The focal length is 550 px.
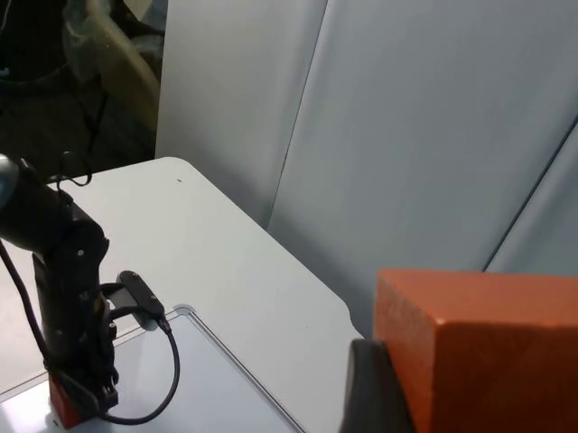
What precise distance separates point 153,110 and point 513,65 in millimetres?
1553

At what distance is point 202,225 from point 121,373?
340 mm

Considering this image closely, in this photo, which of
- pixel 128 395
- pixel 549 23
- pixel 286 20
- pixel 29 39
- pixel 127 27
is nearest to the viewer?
pixel 549 23

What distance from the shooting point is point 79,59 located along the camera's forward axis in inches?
83.20

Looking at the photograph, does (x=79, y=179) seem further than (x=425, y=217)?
Yes

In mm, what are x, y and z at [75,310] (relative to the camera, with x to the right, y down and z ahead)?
(-197, 73, 513)

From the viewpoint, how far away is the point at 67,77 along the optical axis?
2.62 meters

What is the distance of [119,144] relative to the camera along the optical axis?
2.37 m

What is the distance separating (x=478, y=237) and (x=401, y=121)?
0.19m

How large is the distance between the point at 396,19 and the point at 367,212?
0.29 metres

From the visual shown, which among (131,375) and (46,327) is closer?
(46,327)

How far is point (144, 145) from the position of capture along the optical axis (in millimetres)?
2408

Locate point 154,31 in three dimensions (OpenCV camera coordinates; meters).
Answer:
(-0.488, -0.739, 2.033)

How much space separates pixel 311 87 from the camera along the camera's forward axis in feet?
2.93

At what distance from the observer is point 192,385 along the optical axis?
2.321 feet

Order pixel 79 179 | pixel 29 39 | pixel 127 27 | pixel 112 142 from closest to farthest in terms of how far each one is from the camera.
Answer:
pixel 79 179 < pixel 127 27 < pixel 112 142 < pixel 29 39

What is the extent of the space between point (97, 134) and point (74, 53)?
14.71 inches

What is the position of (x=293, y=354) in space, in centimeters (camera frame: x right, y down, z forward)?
(0.7, 17.7, 79.5)

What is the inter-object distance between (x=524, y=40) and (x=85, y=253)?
525 millimetres

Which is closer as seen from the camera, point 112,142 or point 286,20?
point 286,20

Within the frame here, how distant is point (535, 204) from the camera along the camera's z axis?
67.2 cm

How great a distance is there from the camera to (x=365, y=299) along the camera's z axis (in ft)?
3.09

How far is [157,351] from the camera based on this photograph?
73.5 centimetres
